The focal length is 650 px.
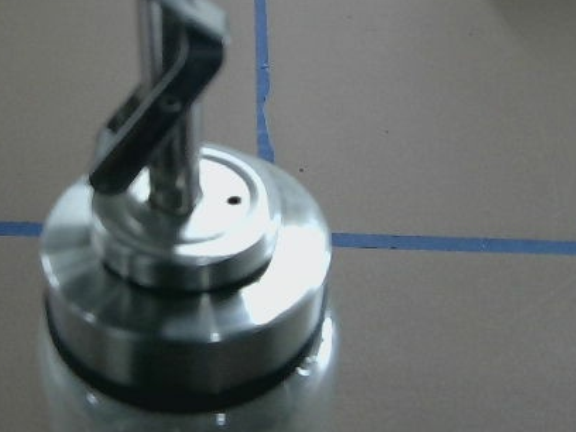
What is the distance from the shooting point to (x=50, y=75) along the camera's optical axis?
44.4 centimetres

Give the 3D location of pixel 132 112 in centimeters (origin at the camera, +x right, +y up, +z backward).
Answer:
(-2.6, 1.7, -10.5)

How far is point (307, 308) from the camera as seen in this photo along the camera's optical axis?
12.1 centimetres

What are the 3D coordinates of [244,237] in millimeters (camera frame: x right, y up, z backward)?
(-8, -4, -116)

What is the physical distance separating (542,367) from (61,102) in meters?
0.321

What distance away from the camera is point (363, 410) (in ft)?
0.925

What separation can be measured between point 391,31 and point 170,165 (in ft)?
1.516

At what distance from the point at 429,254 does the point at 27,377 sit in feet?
0.676

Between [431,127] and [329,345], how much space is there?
0.640 ft

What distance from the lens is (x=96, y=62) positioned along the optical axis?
46.2 centimetres

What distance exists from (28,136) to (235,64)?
0.162m

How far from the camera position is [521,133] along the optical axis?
444mm

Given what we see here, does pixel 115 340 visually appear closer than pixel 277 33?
Yes

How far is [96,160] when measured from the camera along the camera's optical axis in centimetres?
10.7

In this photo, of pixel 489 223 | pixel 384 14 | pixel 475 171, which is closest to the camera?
pixel 489 223

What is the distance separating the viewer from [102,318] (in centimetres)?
11.0

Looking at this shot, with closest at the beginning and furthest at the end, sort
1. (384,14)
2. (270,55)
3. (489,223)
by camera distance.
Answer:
(489,223), (270,55), (384,14)

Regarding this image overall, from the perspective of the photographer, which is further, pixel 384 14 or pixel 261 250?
pixel 384 14

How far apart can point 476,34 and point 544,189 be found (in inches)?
7.74

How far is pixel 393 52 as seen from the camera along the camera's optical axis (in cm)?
51.1

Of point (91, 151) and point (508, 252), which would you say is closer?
point (508, 252)

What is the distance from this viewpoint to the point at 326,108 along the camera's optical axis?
44.6cm

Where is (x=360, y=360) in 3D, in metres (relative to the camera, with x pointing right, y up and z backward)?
(0.032, -0.064, -0.299)
